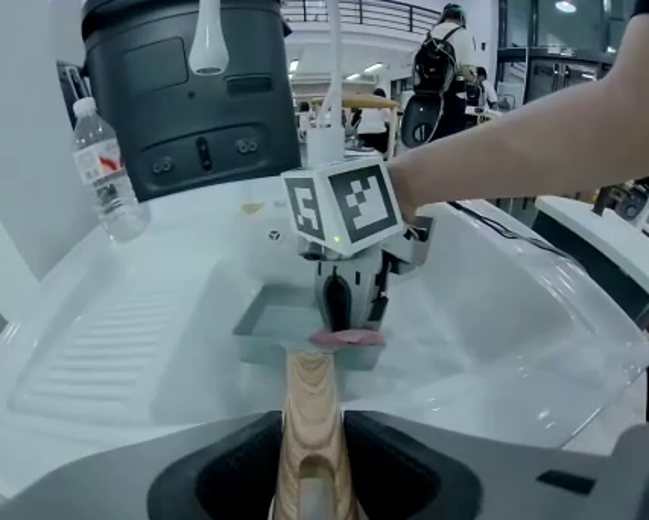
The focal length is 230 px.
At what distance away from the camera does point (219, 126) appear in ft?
1.813

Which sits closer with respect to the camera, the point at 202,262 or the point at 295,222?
the point at 295,222

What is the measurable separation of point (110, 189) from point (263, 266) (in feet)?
0.904

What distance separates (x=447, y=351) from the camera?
0.256 meters

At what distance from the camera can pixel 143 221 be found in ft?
1.140

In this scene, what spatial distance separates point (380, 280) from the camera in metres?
0.216

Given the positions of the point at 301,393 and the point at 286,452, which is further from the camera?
the point at 301,393

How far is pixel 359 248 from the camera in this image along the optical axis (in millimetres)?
173

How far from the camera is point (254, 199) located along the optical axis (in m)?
0.396

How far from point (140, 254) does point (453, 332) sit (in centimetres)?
50.0

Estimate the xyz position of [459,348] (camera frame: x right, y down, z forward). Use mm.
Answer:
(173, 106, 253)

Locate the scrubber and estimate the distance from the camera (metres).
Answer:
(347, 341), 0.210 metres

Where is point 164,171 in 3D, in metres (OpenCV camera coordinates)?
(-0.427, -0.259, 0.544)

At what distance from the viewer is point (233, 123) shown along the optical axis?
56.4 centimetres

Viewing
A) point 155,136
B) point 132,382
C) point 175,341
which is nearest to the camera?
point 132,382

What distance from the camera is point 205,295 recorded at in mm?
278

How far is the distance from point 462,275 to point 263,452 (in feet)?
1.081

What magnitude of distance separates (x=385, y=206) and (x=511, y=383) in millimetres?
159
